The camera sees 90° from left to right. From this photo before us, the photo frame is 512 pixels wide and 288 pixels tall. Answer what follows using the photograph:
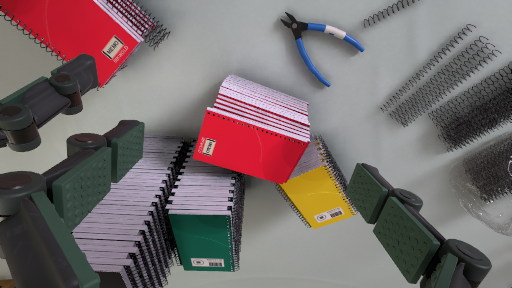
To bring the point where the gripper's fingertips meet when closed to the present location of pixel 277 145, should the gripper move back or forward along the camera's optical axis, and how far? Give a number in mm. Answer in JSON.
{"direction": "forward", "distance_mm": 150}

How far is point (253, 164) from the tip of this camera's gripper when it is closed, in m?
0.169

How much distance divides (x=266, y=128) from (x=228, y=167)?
0.078 metres

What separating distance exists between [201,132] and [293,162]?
0.123 m

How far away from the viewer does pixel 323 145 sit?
0.411 metres

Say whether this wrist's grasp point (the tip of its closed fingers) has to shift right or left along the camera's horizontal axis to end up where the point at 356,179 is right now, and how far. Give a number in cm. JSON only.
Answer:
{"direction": "right", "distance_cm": 6.9}

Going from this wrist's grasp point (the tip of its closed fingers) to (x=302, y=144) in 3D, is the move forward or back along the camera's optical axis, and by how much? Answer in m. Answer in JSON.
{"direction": "forward", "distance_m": 0.149}

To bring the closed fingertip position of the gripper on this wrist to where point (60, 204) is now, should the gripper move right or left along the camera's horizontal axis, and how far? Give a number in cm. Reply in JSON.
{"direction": "left", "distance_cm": 6.7}

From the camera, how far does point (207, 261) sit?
1.218 ft

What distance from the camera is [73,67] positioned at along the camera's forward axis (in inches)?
7.36

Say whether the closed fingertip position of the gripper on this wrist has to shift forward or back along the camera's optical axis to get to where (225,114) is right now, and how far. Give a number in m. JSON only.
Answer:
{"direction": "forward", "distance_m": 0.130}

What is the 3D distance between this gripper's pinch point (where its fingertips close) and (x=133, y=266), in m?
0.196

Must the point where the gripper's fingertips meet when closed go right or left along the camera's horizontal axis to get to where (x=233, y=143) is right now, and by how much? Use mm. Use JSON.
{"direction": "left", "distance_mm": 25}

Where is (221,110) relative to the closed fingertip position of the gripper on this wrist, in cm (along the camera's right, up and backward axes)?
(-3.9, 5.0, -13.9)

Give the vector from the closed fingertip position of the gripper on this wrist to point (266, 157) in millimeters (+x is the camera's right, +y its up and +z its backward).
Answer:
(16, -7, -161)

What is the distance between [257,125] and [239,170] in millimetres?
73

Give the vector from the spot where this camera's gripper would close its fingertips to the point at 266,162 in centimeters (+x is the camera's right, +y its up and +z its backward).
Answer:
(1.6, -1.4, -16.6)

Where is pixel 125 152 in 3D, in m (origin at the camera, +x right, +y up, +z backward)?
(-0.069, -0.004, -0.136)

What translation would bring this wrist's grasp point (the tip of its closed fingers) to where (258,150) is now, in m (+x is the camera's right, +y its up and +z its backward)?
(0.006, 0.002, -0.155)

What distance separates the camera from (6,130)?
144mm
